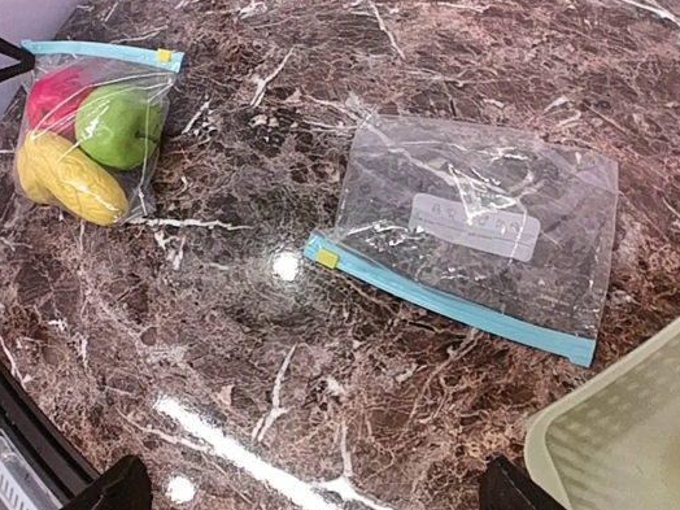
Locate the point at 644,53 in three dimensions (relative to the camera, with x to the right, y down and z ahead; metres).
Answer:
(0.255, -0.166, 0.285)

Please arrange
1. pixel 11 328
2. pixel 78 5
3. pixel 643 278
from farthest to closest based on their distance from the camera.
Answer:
pixel 78 5 > pixel 11 328 > pixel 643 278

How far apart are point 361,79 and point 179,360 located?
265mm

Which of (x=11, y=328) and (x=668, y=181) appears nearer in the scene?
(x=668, y=181)

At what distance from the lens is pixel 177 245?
1.133 feet

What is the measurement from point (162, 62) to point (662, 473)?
493 millimetres

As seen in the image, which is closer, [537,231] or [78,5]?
[537,231]

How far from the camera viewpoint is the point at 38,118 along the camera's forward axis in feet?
1.08

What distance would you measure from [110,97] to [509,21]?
34.7 centimetres

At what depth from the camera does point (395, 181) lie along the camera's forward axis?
31.0 centimetres

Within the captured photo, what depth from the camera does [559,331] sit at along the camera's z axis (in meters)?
0.25

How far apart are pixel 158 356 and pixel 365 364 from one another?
0.532ft

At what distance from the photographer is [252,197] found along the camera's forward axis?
33.9 cm

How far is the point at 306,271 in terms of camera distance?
30.8 cm

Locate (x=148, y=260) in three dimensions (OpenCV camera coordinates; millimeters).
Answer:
(-161, 4, 350)

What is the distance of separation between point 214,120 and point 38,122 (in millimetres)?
170

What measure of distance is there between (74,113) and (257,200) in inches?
7.39

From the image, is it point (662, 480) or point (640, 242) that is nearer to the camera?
point (662, 480)

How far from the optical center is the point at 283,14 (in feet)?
1.31

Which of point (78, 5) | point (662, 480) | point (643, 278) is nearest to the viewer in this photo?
point (662, 480)

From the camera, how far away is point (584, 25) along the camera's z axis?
1.010 ft

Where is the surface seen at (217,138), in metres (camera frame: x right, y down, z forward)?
(-0.106, -0.102, 0.369)

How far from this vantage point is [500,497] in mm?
84
